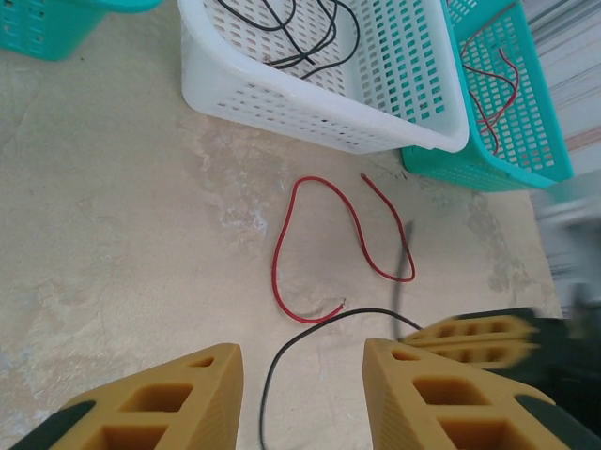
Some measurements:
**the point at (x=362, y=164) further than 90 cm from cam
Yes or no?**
No

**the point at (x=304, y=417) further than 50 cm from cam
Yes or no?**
No

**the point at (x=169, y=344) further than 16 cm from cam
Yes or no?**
Yes

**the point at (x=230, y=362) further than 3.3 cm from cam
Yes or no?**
Yes

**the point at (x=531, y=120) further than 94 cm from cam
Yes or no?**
No

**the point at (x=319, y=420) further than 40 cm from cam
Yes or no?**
No

